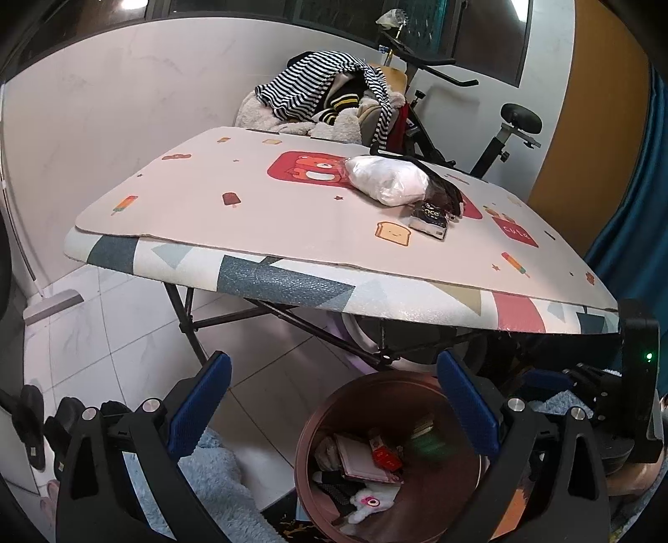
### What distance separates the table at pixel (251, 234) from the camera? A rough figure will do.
25 centimeters

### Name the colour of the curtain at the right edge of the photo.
Dark teal blue.

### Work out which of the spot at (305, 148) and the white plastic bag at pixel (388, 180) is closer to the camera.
the white plastic bag at pixel (388, 180)

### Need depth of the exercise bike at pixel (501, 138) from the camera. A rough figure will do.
83 centimeters

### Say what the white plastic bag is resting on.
The white plastic bag is on the pale pink mat that covers the ironing board.

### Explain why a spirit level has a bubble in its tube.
The bubble rises to the highest point of the slightly curved tube, so it sits centred between the marks when the surface is level.

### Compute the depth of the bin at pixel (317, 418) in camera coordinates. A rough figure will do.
27 centimeters

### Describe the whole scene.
An ironing board topped with a pale pink mat stands in a room with white floor tiles, with a white bag and a few small items on it. Behind it are a heap of clothes, including a black and white striped piece, and an exercise bike. A brown bin holding assorted items sits on the floor in front, between the gripper's two blue-padded jaws.

